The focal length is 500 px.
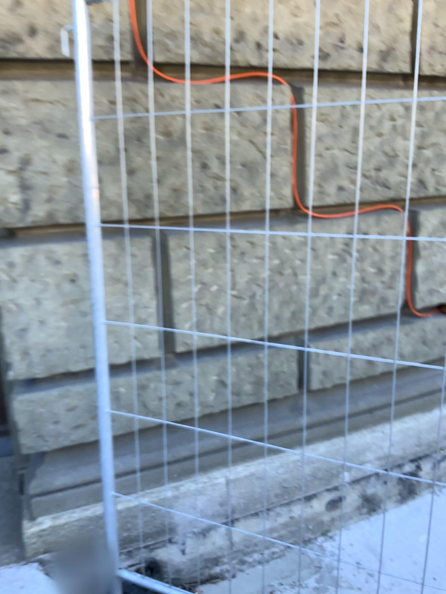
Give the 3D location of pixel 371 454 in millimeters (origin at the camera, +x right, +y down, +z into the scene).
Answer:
(686, 741, 2324)

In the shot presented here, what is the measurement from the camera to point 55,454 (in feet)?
6.10

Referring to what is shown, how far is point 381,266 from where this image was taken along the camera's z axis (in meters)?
2.21

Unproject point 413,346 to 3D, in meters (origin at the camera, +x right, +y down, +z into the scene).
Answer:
(0.90, 0.24, 2.38)

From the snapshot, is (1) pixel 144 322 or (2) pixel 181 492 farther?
(2) pixel 181 492

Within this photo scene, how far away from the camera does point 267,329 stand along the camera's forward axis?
202 cm

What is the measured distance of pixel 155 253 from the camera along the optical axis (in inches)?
64.8

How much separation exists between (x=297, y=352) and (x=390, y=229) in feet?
2.23

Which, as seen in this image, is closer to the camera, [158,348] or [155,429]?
[158,348]

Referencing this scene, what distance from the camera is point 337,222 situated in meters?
2.07

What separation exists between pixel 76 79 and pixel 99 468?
128cm

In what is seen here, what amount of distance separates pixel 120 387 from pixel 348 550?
1.21 m

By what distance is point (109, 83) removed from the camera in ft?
5.42

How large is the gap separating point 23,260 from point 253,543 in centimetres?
146

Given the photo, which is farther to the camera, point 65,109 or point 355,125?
point 355,125

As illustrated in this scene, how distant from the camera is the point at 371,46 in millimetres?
2006

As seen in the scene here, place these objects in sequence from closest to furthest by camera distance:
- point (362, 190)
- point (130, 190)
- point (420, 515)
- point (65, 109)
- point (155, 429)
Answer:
point (65, 109)
point (130, 190)
point (155, 429)
point (362, 190)
point (420, 515)

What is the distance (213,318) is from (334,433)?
0.86 m

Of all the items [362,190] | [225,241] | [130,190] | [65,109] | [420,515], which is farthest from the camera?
[420,515]

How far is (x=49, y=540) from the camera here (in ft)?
5.93

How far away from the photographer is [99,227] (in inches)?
65.0

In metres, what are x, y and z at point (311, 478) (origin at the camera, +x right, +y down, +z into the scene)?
(0.37, 0.78, 2.14)

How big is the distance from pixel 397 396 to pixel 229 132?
57.9 inches
